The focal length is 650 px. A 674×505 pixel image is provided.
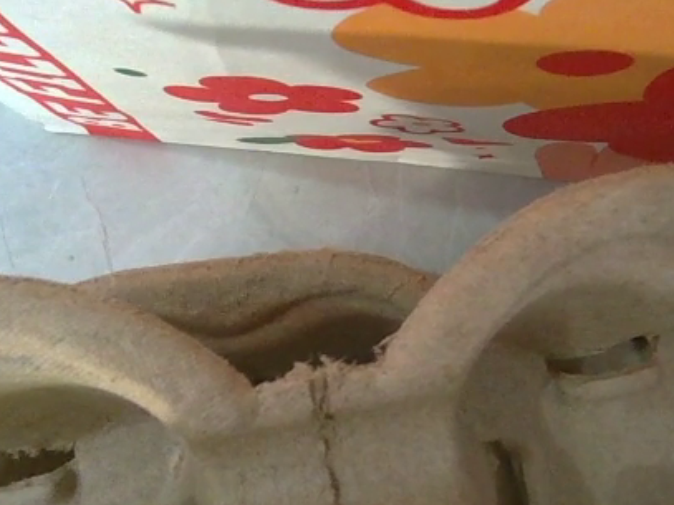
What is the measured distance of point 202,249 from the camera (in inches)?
7.74

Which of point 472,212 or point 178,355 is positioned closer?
point 178,355

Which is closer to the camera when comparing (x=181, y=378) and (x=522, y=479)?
(x=181, y=378)

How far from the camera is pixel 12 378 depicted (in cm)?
7.4

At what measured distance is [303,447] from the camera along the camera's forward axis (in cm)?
7.1

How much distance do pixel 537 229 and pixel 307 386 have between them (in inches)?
1.25

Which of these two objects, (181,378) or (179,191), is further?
(179,191)

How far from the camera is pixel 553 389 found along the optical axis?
4.38 inches

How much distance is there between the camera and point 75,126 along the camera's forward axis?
18.0 cm

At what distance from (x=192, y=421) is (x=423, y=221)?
14.3 centimetres

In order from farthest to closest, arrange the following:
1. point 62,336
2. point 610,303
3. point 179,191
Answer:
point 179,191 → point 610,303 → point 62,336

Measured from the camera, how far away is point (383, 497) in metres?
0.071

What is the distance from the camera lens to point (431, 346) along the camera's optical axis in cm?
7.1

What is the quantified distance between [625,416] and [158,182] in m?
0.142

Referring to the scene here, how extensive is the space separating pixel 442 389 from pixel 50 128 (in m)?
0.155

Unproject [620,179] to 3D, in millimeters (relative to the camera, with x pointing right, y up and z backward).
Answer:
(33, 9, -76)

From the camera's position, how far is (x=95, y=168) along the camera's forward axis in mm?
194

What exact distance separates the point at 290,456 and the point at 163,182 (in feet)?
0.457

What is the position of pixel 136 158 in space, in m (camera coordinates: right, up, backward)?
(-0.058, 0.027, -0.195)

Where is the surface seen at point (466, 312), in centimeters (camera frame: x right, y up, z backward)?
(1.4, -0.7, -7.2)

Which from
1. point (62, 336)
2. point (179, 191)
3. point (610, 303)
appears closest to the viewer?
point (62, 336)

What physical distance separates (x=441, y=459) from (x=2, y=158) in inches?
6.61

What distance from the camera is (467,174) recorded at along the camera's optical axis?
0.673 feet
